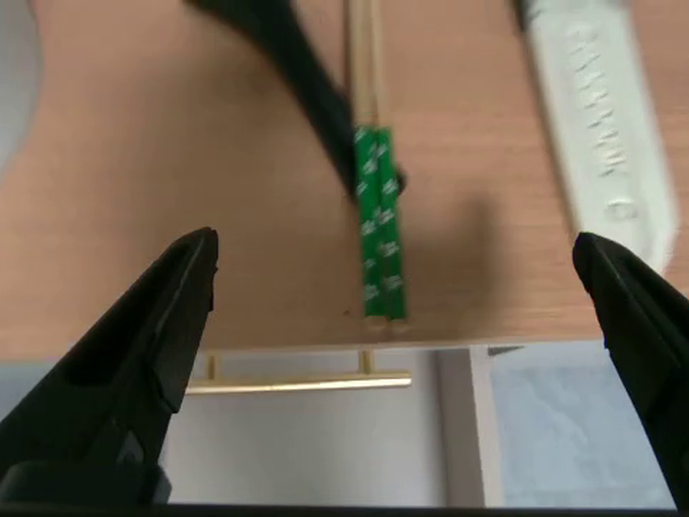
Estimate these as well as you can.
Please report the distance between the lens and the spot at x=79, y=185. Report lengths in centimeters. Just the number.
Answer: 19.4
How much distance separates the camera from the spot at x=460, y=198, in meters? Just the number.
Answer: 0.198
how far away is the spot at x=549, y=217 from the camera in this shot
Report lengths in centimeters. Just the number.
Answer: 19.6
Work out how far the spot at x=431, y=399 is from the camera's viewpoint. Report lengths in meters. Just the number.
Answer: 0.551
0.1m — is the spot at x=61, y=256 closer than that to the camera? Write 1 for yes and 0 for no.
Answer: 0
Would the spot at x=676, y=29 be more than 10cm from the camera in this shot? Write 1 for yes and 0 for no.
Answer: 1
